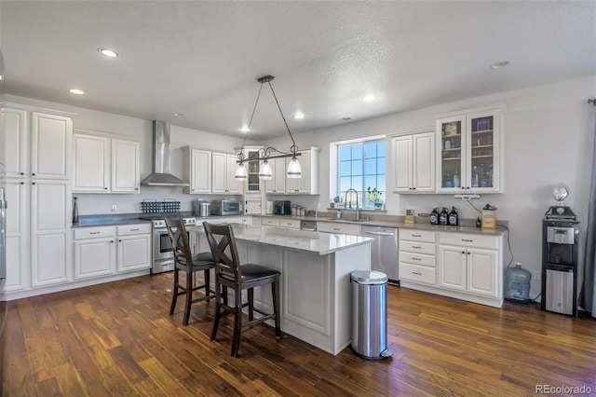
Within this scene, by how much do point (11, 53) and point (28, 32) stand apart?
0.60m

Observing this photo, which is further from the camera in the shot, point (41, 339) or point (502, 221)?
point (502, 221)

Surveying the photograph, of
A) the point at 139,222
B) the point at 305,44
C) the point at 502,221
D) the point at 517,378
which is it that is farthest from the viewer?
the point at 139,222

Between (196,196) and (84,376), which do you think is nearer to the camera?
(84,376)

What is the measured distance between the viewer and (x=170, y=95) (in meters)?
3.96

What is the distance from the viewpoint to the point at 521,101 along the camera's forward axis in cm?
372

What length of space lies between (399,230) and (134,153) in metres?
4.52

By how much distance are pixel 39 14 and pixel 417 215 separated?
486 cm

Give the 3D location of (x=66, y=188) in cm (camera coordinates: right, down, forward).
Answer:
(-323, -14, 402)

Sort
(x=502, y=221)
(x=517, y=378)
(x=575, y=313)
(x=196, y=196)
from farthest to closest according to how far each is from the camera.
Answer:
(x=196, y=196)
(x=502, y=221)
(x=575, y=313)
(x=517, y=378)

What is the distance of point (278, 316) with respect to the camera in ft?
8.93

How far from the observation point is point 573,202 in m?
3.42

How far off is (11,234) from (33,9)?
285 centimetres

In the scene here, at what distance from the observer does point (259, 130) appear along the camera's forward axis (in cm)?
613

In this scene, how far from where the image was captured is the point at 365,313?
240cm

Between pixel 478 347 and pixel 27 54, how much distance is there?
500 centimetres

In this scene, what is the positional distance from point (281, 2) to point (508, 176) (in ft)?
11.7

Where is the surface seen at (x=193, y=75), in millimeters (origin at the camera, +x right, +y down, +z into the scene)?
(-1200, -1402, 3303)

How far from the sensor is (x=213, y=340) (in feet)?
8.71

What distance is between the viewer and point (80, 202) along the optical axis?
4629 millimetres

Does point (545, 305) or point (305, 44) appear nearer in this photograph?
point (305, 44)

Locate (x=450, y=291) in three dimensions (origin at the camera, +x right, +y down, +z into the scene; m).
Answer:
(2.00, 1.22, 3.79)

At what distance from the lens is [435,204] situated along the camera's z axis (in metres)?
4.46
